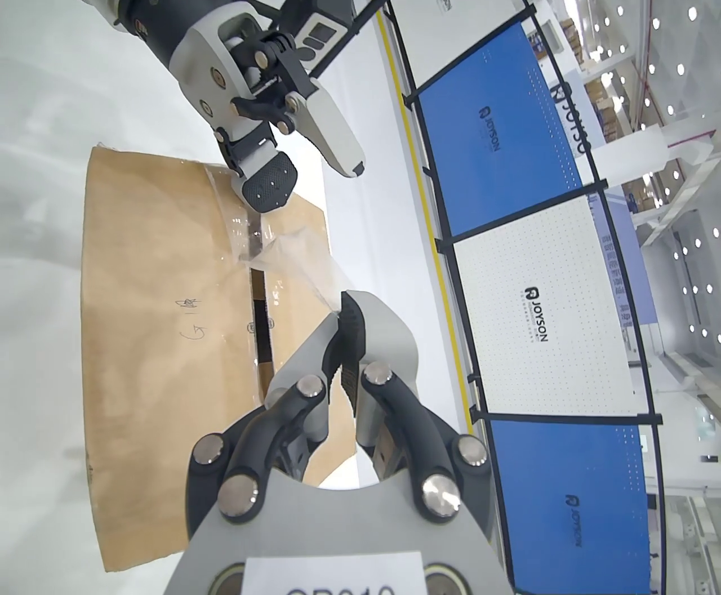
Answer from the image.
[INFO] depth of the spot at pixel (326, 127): 14.0 cm
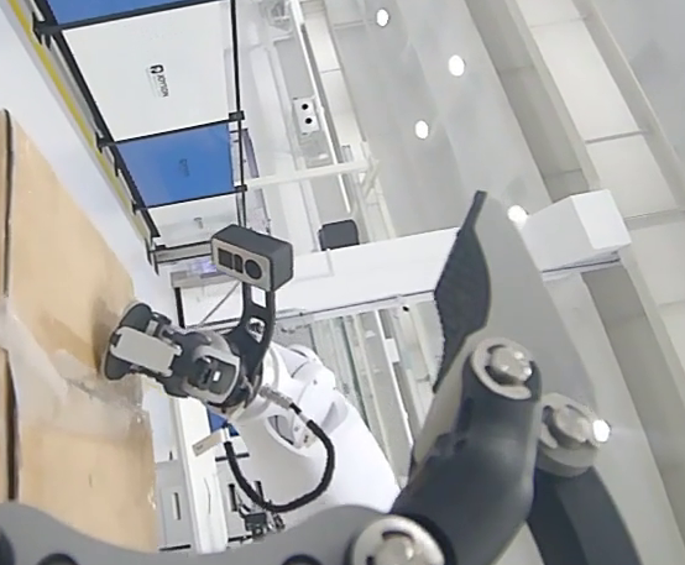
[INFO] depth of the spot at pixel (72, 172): 345.6 cm
